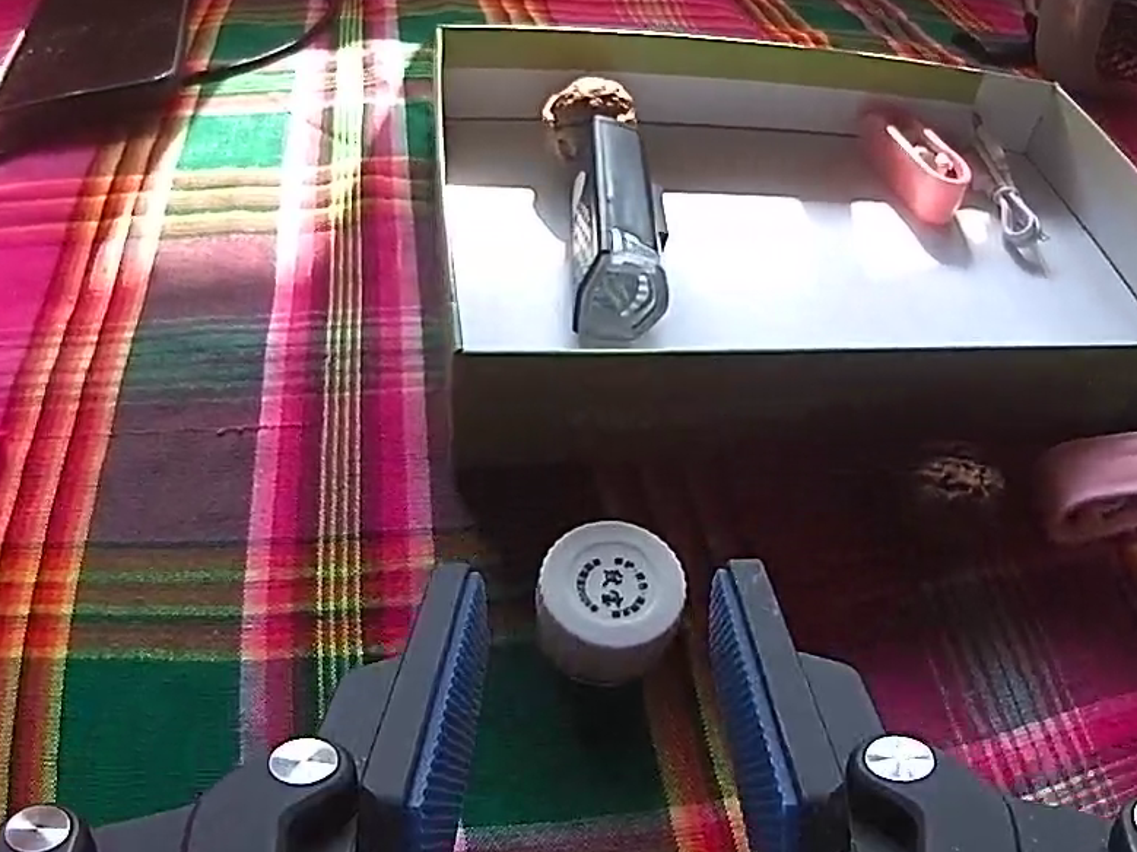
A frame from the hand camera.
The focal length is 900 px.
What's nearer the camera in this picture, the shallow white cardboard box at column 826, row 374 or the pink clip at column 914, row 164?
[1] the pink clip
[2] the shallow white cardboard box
2
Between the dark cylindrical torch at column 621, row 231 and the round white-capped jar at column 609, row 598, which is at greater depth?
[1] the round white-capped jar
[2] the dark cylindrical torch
2
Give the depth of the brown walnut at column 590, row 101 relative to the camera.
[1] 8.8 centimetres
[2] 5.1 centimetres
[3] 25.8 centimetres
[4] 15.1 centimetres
3
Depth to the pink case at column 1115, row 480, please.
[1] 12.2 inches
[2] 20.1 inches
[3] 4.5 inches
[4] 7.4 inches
4
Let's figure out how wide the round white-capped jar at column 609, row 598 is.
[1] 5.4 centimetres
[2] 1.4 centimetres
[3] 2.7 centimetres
3
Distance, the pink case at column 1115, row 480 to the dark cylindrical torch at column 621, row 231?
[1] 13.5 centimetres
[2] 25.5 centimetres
1
